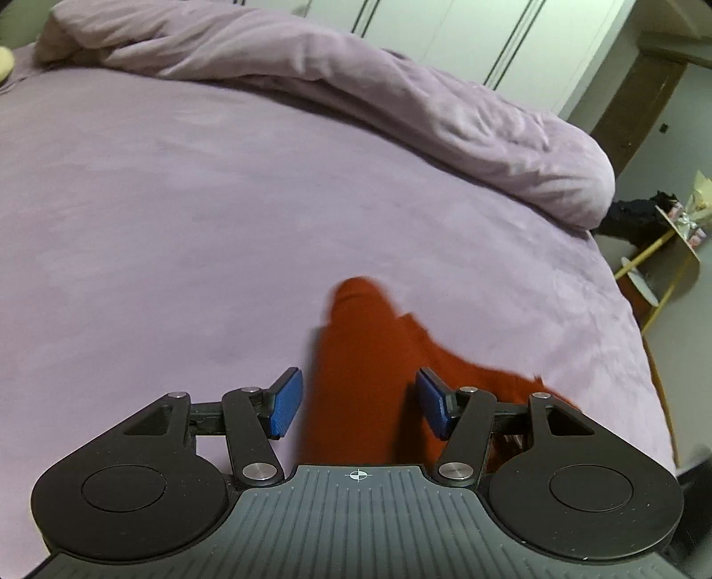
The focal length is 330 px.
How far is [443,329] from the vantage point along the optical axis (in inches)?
11.60

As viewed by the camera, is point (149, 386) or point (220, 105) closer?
point (149, 386)

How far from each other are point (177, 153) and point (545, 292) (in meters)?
0.512

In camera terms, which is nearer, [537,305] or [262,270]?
[262,270]

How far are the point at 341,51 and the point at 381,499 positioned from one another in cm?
66.2

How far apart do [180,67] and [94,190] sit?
44.9cm

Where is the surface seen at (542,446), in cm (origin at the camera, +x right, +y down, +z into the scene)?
(4.4, 3.6, 6.4)

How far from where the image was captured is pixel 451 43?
1375 millimetres

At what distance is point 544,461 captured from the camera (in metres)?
0.058

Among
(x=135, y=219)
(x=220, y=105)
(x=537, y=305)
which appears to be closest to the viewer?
(x=135, y=219)

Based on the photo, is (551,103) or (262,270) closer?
(262,270)

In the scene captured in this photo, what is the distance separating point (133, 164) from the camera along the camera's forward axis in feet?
0.988

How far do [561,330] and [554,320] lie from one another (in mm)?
17

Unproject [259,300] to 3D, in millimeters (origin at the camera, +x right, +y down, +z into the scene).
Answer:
(-75, 4, 248)

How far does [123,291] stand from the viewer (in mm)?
207

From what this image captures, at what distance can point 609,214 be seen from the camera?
5.454 ft

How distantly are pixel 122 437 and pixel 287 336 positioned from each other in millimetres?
174

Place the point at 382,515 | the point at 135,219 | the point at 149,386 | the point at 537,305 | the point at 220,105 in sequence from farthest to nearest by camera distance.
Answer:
the point at 220,105
the point at 537,305
the point at 135,219
the point at 149,386
the point at 382,515

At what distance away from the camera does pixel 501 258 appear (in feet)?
1.376

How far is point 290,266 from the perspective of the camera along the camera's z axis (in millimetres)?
282

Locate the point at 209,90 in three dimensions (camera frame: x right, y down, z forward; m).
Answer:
(-0.284, -0.393, 0.506)

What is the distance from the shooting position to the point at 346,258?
0.313 metres

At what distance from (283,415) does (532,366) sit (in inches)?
11.27
